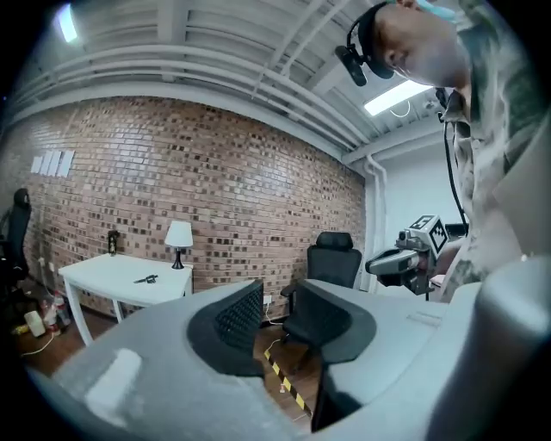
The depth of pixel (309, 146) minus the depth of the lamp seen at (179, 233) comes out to 2.7 ft.
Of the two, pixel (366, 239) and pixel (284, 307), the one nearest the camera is pixel (284, 307).
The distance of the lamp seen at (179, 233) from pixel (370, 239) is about 8.8 ft.
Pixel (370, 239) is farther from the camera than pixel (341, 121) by 2.5 ft.
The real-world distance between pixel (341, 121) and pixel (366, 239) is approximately 6.4 ft.
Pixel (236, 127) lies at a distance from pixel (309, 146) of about 3.2 ft.
